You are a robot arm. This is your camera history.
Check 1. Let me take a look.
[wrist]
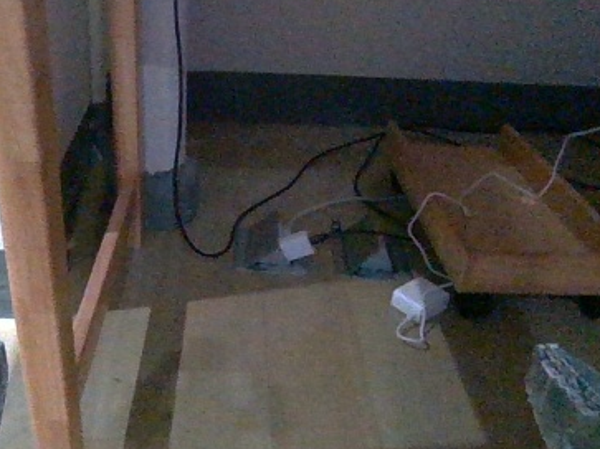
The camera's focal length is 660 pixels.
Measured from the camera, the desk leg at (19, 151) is 441 mm away.
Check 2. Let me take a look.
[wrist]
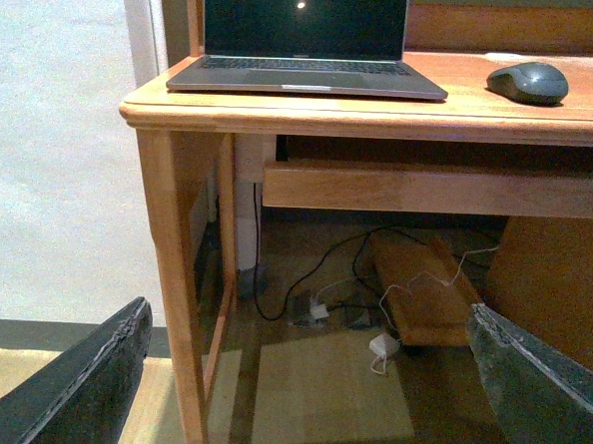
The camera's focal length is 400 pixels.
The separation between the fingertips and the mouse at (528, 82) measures 435 mm.
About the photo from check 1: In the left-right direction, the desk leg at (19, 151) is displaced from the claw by 134 mm left.
